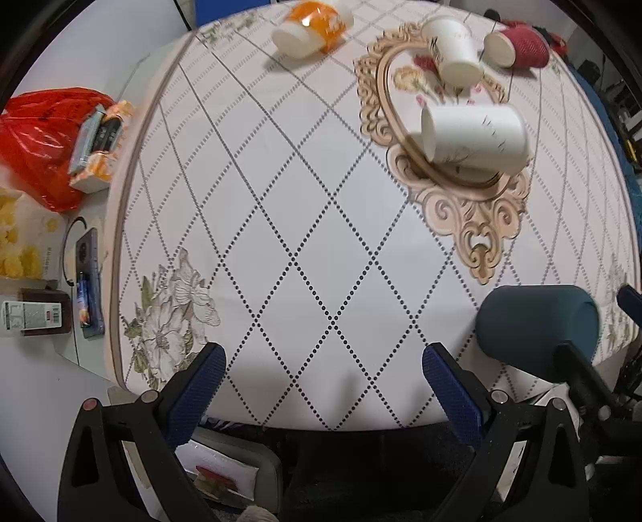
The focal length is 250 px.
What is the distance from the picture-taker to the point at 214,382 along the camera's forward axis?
0.310 feet

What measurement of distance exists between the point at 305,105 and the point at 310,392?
0.289 meters

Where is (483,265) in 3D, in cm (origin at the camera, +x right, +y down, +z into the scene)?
(14.7, -0.7, 19.1)

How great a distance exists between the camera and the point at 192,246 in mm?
224

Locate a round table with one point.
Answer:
[281,181]

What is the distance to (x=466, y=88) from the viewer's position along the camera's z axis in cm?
20.4

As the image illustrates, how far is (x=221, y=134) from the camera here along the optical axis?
0.759 feet

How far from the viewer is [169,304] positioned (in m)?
0.222

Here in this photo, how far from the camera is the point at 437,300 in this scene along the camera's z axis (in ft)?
0.637

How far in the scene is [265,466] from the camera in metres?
0.473

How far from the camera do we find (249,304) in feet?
0.695

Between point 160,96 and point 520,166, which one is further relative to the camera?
point 160,96

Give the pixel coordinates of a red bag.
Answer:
[40,137]

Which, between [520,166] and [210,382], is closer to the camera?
[210,382]

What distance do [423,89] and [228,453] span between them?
32.17 inches

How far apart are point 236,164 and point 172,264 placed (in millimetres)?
124

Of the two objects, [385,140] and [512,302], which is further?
[385,140]

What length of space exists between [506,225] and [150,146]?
0.443 meters

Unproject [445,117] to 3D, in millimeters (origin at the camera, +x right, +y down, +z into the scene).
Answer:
(99, -124, 151)
